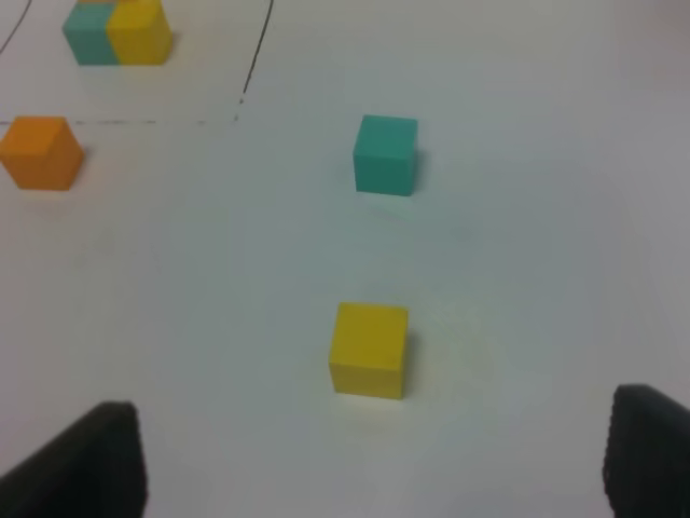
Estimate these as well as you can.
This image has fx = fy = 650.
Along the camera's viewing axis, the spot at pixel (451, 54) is 522 millimetres out.
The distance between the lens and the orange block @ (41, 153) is 434 millimetres.
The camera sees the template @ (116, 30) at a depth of 507 millimetres.
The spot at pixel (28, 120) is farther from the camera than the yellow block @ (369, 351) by 135 millimetres.
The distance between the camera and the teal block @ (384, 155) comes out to 406 millimetres.
